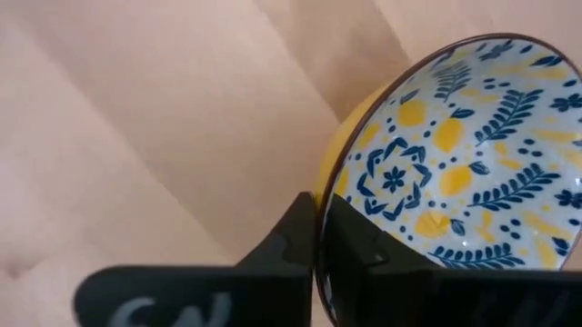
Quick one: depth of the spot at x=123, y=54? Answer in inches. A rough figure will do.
6
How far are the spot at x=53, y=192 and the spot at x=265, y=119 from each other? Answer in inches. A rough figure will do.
5
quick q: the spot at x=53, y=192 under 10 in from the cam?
Yes
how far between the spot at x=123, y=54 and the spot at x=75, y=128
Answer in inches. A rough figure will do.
2
